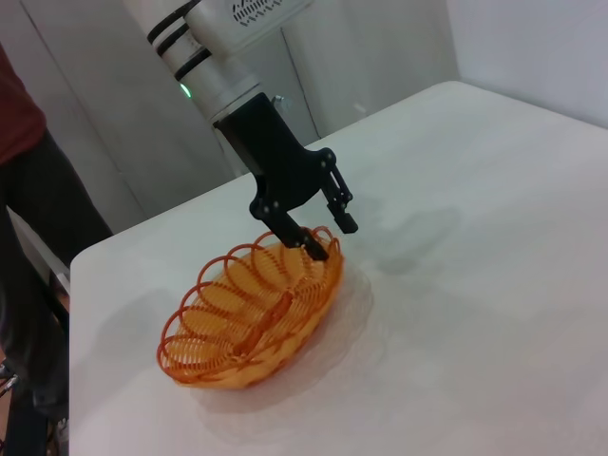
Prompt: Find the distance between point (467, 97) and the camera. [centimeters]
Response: 82

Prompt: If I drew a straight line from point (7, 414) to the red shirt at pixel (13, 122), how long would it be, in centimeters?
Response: 98

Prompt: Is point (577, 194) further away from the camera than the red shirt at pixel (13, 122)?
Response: No.

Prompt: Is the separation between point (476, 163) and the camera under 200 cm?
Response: Yes.

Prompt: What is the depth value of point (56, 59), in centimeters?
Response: 186

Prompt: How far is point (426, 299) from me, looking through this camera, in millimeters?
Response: 499

